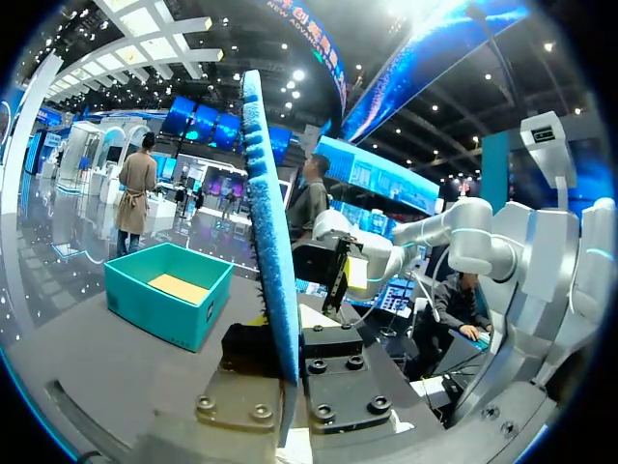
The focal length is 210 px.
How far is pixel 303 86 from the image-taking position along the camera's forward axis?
13.455 feet

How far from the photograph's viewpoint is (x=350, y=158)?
2.54 meters

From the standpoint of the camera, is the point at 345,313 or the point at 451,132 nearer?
the point at 345,313

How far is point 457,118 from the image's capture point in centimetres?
329.8

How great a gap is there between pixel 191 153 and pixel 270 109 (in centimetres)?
277.7

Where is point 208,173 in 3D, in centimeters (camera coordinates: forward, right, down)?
(552.2, -285.0, -174.5)

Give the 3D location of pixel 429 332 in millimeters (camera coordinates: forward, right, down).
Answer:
(1220, 979, 778)

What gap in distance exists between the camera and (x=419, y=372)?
1.16 metres

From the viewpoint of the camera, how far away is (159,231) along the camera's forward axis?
12.670ft

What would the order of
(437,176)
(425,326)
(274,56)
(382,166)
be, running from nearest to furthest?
(425,326) < (382,166) < (274,56) < (437,176)

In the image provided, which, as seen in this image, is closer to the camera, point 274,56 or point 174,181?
point 274,56

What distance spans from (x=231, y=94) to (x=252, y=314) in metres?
6.28

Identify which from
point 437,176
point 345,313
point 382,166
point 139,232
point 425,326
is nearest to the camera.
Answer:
point 345,313

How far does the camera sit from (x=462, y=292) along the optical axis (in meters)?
1.14

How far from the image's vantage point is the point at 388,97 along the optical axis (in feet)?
10.71

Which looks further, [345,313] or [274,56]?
[274,56]

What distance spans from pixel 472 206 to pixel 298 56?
460.1 centimetres

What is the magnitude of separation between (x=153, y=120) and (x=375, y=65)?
6.91m

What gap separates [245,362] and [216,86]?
6.62 metres

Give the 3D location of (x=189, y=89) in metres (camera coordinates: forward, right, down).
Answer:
(4.457, -3.495, -4.391)

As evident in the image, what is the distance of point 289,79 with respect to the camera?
12.983 feet

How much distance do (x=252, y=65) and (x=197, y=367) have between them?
5.48 m

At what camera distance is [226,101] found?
5.12 meters
